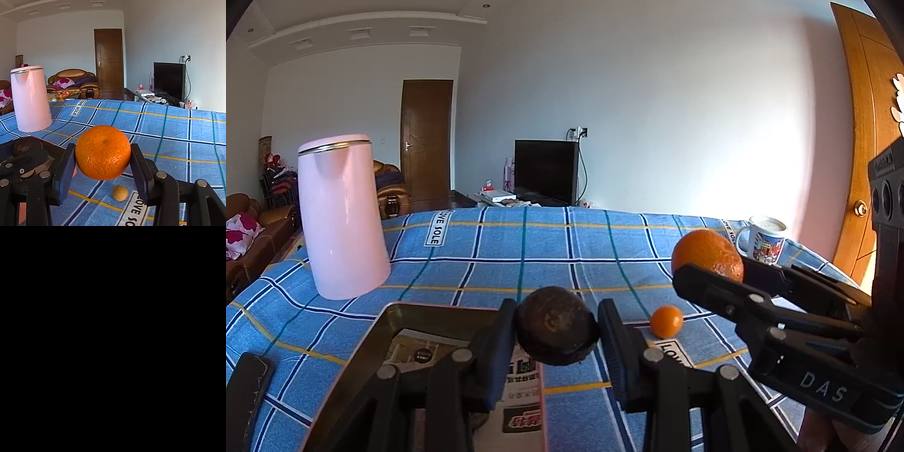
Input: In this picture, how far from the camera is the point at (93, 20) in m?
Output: 3.746m
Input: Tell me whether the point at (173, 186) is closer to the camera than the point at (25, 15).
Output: Yes
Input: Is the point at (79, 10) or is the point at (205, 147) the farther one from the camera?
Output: The point at (79, 10)
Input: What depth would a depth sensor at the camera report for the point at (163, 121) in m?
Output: 0.404m
